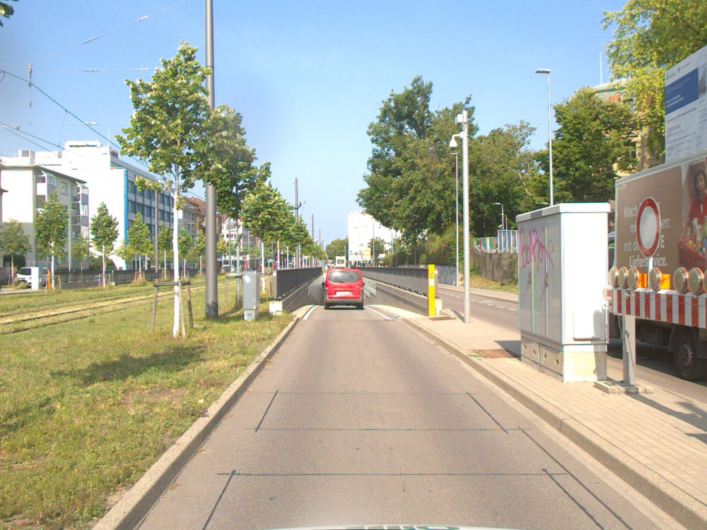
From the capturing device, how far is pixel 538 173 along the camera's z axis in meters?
66.7

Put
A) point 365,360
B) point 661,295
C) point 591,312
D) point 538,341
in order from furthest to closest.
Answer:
point 365,360
point 538,341
point 591,312
point 661,295

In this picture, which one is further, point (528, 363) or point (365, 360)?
point (365, 360)

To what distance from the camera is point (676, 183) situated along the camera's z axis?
33.3 ft

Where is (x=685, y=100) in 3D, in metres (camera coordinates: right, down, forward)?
(12.91, -6.10, 27.56)

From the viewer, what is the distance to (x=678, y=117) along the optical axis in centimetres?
2825

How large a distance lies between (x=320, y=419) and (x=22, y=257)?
237ft

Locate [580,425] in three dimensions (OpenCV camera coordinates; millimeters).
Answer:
(2090, 1406, 6544)

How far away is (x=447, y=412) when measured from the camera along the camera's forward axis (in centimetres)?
779

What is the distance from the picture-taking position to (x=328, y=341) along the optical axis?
15924 millimetres

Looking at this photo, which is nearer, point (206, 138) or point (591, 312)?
point (591, 312)

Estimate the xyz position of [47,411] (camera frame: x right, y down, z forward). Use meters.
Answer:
(-3.17, 1.45, 7.45)

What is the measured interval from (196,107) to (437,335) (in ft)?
23.2

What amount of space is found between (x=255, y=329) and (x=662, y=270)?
10118 mm

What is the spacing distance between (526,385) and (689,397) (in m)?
1.96

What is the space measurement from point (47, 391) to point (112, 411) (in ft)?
6.21

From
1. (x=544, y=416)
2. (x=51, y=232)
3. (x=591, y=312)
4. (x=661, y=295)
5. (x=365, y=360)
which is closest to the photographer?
(x=661, y=295)

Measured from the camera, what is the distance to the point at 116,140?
15.1 metres

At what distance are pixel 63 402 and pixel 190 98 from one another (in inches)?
338

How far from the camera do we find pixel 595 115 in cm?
6781

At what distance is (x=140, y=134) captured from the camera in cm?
1557

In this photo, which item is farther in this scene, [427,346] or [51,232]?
[51,232]

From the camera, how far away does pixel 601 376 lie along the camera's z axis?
891cm
